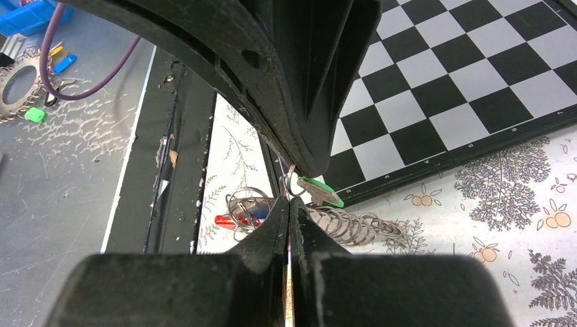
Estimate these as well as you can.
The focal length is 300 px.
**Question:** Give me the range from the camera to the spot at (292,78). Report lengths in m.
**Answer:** 0.103 metres

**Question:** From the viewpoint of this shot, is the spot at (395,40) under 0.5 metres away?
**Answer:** yes

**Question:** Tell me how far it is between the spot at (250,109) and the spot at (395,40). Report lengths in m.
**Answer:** 0.260 metres

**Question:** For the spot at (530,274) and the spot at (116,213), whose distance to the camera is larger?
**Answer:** the spot at (116,213)

